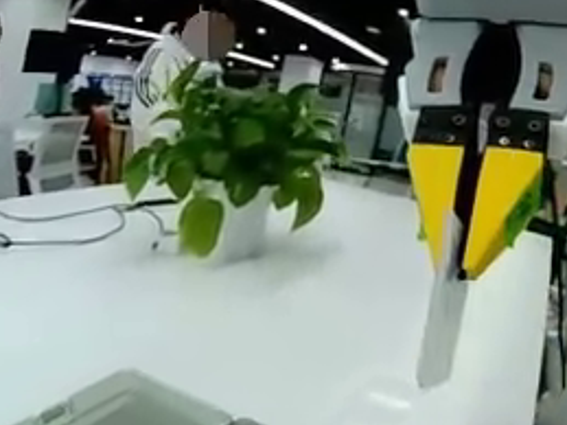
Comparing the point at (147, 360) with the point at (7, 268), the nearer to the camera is the point at (147, 360).
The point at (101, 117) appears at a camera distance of 162.0 in.
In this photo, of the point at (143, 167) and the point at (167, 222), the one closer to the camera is the point at (143, 167).
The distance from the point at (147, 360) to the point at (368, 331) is 10.5 in.
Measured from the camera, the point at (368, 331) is 21.2 in away.
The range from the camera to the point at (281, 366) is 17.1 in.
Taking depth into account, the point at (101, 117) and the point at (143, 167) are 151.9 in apart.
